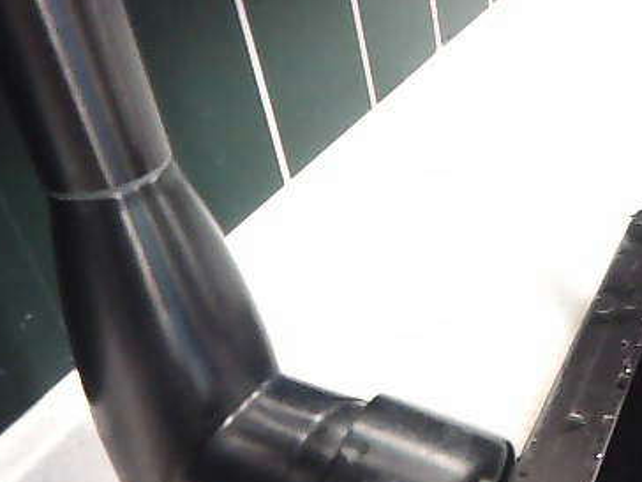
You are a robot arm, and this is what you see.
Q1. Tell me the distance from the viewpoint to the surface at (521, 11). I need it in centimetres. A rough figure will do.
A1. About 49 cm from the camera.

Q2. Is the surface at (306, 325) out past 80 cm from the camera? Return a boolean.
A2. false

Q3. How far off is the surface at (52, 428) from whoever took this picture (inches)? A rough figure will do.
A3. It's roughly 10 in from the lens.

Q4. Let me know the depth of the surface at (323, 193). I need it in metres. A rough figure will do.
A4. Close to 0.34 m.

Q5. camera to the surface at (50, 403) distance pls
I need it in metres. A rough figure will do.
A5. The surface at (50, 403) sits about 0.26 m away.

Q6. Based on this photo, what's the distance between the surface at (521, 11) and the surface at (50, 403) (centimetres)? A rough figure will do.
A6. About 37 cm, straight-line.

